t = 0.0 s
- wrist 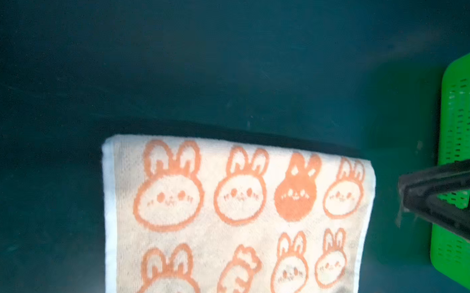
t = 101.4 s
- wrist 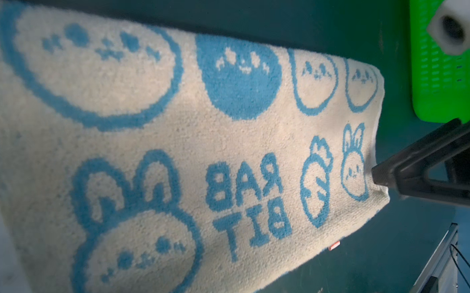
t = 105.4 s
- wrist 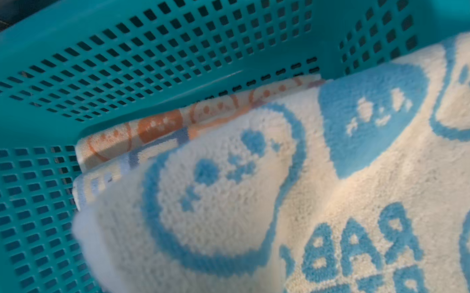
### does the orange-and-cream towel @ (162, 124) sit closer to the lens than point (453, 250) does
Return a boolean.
false

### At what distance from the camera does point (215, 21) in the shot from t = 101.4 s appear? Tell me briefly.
The depth is 126 mm.

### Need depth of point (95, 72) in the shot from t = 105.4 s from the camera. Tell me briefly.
Maybe 192 mm.

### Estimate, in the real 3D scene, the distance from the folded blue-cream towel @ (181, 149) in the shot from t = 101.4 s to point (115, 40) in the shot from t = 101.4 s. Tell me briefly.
I get 46 mm.

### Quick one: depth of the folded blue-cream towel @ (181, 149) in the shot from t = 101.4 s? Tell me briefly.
It's roughly 105 mm from the lens.

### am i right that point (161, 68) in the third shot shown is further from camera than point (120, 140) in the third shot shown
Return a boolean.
false

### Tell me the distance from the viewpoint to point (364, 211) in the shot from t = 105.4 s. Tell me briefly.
Somewhere near 87 mm.

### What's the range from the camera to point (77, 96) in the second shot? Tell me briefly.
It's roughly 86 mm from the lens.

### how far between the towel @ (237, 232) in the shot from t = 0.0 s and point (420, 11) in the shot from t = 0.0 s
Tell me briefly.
Somewhere around 351 mm.

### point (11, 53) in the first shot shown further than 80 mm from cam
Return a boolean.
true

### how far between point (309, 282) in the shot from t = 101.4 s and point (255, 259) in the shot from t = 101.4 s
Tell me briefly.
Straight line: 79 mm.

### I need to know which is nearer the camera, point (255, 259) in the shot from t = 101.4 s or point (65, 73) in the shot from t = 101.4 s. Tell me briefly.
I'd say point (65, 73) in the shot from t = 101.4 s.

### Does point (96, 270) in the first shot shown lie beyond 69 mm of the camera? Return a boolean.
true

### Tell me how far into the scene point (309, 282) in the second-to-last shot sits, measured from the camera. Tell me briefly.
Roughly 170 mm from the viewpoint.

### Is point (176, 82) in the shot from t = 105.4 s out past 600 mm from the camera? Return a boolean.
false

